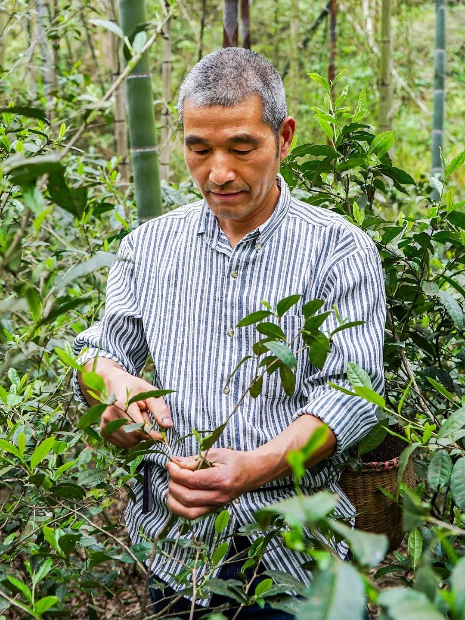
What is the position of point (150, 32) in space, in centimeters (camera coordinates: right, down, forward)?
(-62, -212, 506)

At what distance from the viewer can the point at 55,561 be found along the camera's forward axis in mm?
1780

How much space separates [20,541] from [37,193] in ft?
3.35

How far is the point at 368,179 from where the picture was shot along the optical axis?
1.84 metres

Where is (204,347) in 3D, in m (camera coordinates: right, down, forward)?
(-0.06, 0.09, 1.54)

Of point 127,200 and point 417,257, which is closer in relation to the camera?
point 417,257

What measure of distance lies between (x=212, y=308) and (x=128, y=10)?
45.1 inches

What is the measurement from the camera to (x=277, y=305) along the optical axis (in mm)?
1082

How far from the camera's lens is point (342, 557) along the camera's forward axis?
1.41 metres

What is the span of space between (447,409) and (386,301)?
1.01 ft

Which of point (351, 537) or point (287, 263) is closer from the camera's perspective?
point (351, 537)

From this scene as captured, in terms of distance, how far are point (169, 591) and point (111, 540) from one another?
0.97 metres

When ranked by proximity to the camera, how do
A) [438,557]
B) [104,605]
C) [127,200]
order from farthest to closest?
1. [127,200]
2. [104,605]
3. [438,557]

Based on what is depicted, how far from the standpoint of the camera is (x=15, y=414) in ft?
5.37

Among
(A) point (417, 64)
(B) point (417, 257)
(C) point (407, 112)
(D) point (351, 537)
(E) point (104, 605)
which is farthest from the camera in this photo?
(A) point (417, 64)

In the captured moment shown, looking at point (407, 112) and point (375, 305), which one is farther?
point (407, 112)

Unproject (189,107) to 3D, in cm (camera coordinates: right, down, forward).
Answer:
(-9, -43, 142)

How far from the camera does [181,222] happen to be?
67.2 inches

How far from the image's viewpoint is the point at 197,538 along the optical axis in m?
1.46

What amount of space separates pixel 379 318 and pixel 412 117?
30.7ft

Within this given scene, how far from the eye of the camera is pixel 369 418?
1.38 metres

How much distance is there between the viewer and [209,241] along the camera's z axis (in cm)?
162

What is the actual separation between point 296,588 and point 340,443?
1.14 feet
